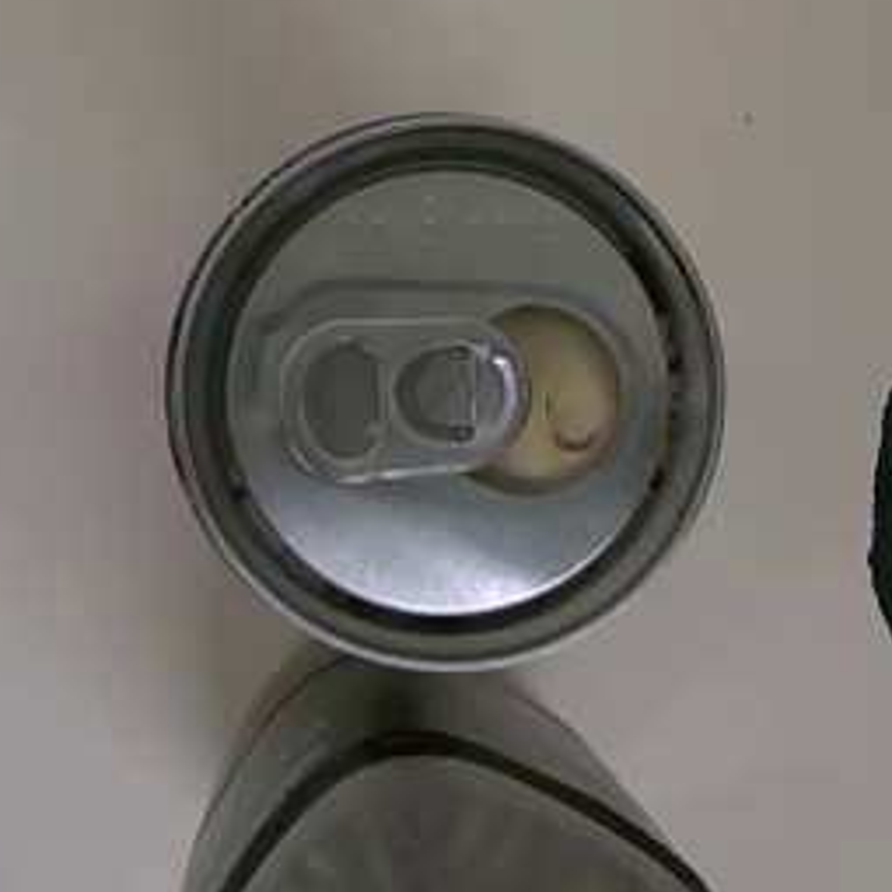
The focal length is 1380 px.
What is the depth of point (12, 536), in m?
0.274
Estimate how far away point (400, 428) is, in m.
0.134
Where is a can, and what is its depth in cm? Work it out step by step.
Position in the image: (446, 344)
Opposite edges: (250, 583), (639, 194)
Span in the image = √((639 - 250)² + (583 - 194)²) = 550 px
Actual span ≈ 5.4 cm
Distance = focal length × actual span / span in the image = 1380 × 5.4 / 550 = 13.5 cm
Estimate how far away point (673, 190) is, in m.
0.294
